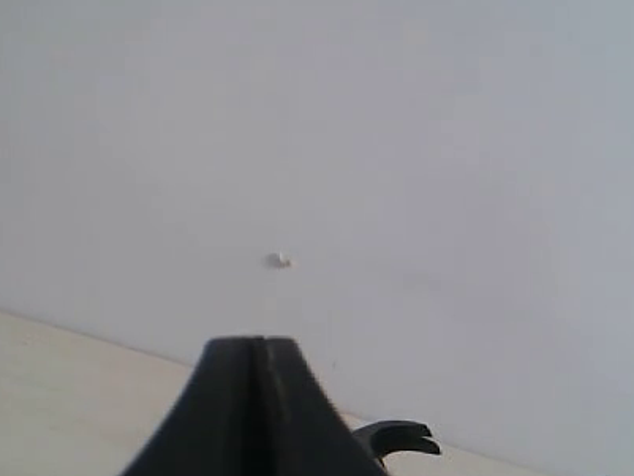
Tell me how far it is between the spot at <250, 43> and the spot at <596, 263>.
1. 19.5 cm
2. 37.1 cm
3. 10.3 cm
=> 2
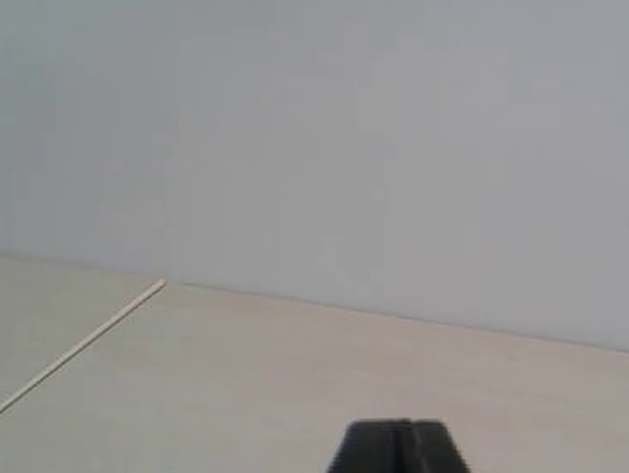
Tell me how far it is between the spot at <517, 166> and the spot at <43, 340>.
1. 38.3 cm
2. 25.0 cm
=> 1
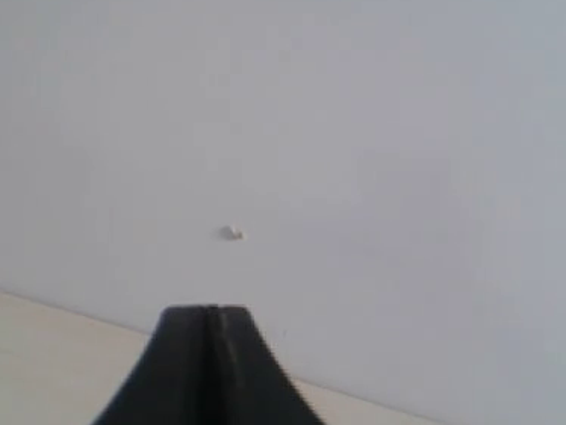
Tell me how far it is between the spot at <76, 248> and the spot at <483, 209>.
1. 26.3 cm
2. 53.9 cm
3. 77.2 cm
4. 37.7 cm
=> 4
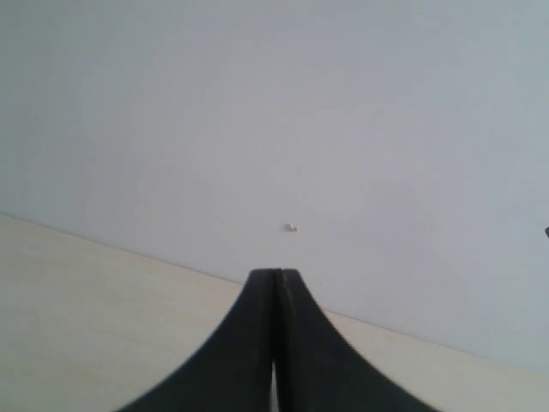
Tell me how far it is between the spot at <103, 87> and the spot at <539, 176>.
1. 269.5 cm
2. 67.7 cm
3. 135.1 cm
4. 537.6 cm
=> 2
